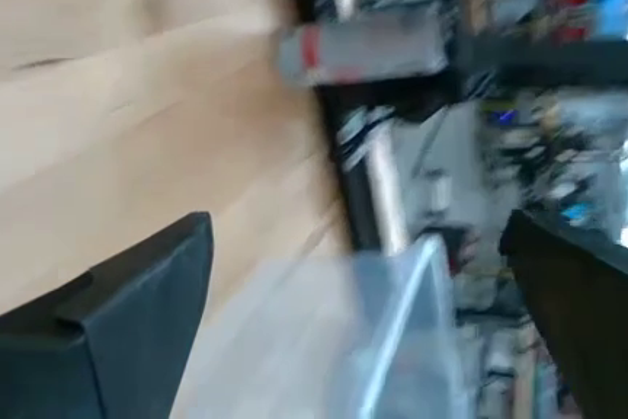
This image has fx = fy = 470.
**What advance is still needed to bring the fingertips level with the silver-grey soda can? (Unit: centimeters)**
31.3 cm

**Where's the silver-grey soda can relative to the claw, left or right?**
right

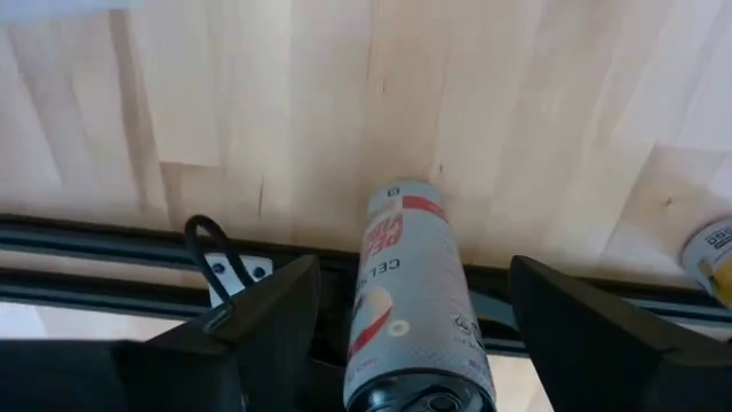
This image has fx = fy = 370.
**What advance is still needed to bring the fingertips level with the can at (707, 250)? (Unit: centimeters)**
13.6 cm

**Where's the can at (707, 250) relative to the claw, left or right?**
right

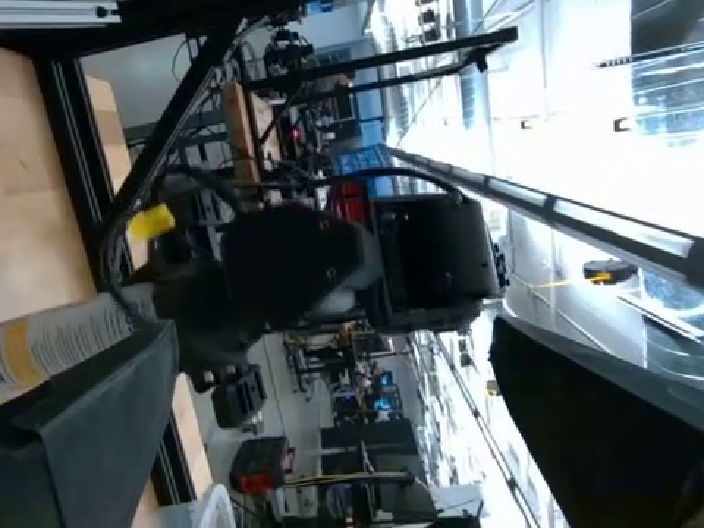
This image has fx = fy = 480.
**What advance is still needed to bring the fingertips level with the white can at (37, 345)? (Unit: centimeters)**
21.2 cm

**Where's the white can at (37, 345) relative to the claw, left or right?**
left

